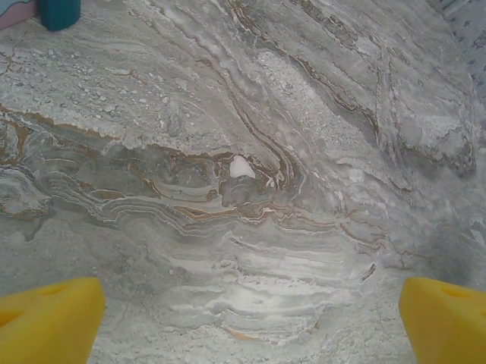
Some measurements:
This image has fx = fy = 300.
Q1. The white chip at 241,167 — how far ahead of the fingertips along the approach axis?
A1. 5.4 inches.

Q2. The teal padlock at 60,11 — how far ahead of the fingertips along the approach axis?
A2. 5.2 inches.

Q3. What's the left-right separation from the fingertips to the teal padlock at 60,11?
A3. Left 4.4 inches.

Q4. aim check on the white chip at 241,167, tolerance 2 inches
A4. Yes.

Q5. How far do you have to raise or lower the gripper, in its own frame, to point straight at the teal padlock at 60,11?
A5. Up 3.4 inches.

